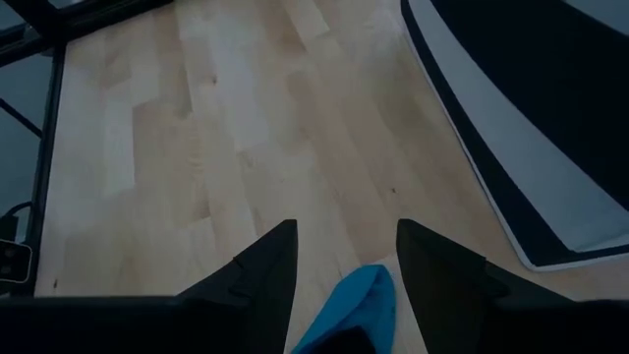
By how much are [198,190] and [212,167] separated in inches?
1.25

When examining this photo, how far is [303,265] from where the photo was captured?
0.992ft

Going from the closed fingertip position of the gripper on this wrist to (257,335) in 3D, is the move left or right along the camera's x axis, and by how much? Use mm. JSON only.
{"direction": "left", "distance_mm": 22}

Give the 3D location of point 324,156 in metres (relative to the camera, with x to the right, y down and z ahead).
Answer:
(0.009, -0.024, 0.358)

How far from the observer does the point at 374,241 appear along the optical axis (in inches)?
11.87

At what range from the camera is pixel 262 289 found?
6.3cm

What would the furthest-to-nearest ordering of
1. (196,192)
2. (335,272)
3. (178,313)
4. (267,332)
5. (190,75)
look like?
1. (190,75)
2. (196,192)
3. (335,272)
4. (267,332)
5. (178,313)

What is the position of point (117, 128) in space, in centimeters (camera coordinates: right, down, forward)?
(-27.6, -7.0, 43.9)

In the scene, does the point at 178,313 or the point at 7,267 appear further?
the point at 7,267

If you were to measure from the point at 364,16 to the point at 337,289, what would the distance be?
385 mm

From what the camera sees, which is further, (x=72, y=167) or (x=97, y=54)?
(x=97, y=54)

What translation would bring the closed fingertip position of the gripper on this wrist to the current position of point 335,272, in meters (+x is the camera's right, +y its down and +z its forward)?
(0.007, 0.068, 0.185)

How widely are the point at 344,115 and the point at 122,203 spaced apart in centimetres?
28.3

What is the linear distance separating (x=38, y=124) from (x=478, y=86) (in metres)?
0.585

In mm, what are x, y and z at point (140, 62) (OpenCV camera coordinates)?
(-282, -185, 505)

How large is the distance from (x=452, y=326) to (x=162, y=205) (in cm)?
35.8

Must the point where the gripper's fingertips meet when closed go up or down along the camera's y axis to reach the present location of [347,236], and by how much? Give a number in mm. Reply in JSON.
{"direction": "down", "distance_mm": 37}

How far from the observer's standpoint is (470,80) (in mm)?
229

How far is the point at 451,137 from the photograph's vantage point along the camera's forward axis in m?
0.343

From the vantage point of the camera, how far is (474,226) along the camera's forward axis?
11.54 inches

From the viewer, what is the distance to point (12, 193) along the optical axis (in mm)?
409

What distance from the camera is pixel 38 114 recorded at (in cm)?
48.3

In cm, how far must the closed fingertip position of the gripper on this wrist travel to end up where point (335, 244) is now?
20.3

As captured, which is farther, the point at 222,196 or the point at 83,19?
the point at 83,19

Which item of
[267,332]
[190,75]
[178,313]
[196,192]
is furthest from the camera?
[190,75]

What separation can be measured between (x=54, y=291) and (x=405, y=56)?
0.483 m

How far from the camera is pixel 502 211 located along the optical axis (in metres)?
0.278
